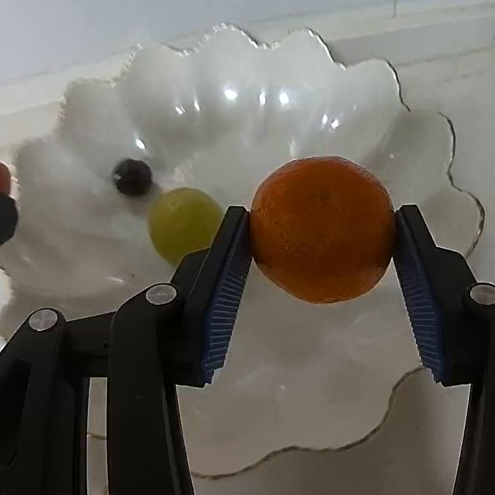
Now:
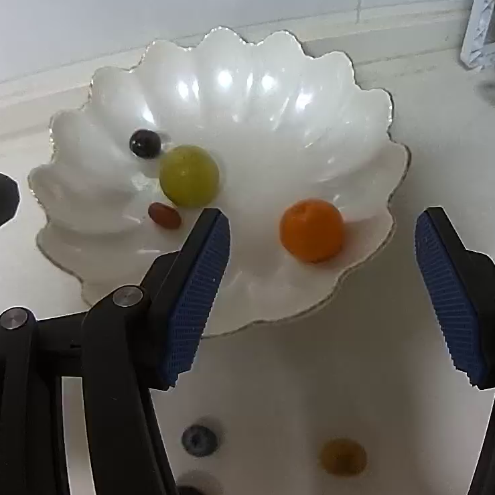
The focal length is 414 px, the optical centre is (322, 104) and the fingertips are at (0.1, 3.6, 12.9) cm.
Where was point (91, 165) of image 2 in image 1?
[65, 206]
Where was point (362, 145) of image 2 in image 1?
[413, 185]
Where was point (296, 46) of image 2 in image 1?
[321, 49]
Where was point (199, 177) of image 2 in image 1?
[197, 228]
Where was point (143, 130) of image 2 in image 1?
[128, 159]
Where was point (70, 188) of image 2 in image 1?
[40, 239]
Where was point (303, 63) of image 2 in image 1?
[331, 72]
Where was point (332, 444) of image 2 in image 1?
out of view
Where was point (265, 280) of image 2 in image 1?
[296, 375]
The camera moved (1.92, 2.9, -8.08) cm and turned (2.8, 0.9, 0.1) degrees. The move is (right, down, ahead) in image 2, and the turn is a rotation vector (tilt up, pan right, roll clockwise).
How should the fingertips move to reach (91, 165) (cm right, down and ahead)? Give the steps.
Same point in image 1: (65, 206)
Lens distortion: too large to triangulate
Estimated depth ≈ 31.0 cm
Right of the camera ≈ -19.7 cm
Down from the camera ≈ 5.2 cm
From the fingertips = (right, down, depth) - fingertips = (-19.7, 5.2, 31.0) - (0.1, 3.6, 12.9) = (-19.8, 1.6, 18.1) cm
Between the fingers? no
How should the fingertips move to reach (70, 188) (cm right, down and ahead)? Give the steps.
Same point in image 1: (40, 239)
Lens distortion: too large to triangulate
Estimated depth ≈ 27.9 cm
Right of the camera ≈ -20.0 cm
Down from the camera ≈ 6.6 cm
From the fingertips = (right, down, depth) - fingertips = (-20.0, 6.6, 27.9) - (0.1, 3.6, 12.9) = (-20.1, 3.0, 15.0) cm
Between the fingers? no
